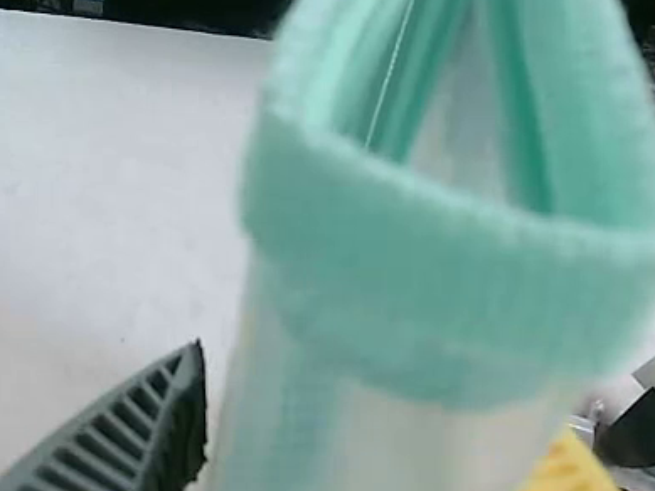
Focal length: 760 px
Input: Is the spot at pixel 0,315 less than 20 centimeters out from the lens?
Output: no
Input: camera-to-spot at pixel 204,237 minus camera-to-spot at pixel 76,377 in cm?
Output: 6.7 centimeters
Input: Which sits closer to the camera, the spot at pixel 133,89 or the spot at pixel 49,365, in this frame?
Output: the spot at pixel 49,365
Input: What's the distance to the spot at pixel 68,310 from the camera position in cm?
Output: 30.6 centimeters
